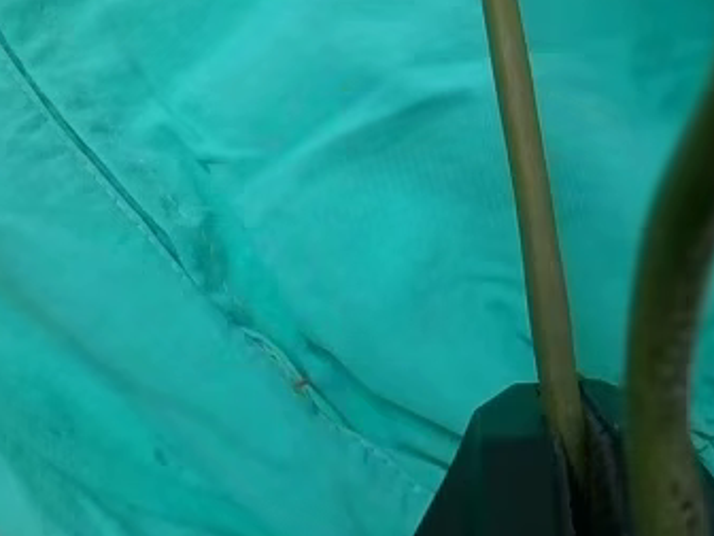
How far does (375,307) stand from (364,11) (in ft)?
0.154

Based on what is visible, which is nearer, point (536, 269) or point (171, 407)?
point (536, 269)

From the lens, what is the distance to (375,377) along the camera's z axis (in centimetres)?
12.2

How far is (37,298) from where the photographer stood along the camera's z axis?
13.6 cm

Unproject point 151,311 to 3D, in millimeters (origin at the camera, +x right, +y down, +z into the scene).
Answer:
(-30, 7, 130)

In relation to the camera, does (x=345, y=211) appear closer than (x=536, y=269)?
No

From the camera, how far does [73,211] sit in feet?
0.447

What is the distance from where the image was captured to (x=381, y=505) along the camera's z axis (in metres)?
0.118

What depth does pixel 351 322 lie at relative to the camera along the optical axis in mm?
124

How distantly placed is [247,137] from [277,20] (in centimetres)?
2.0

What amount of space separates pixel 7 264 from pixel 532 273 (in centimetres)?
8.8

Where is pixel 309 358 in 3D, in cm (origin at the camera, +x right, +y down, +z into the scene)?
(-0.7, 1.4, 12.7)

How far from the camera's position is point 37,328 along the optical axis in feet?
0.448

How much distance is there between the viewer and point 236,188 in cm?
13.5

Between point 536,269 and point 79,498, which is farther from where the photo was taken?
point 79,498

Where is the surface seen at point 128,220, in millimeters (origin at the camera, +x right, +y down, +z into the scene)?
(-34, -7, 135)

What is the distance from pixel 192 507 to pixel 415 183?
5.8 centimetres

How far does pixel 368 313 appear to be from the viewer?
0.407 ft

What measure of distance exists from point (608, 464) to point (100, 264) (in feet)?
0.294

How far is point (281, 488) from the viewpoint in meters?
0.121
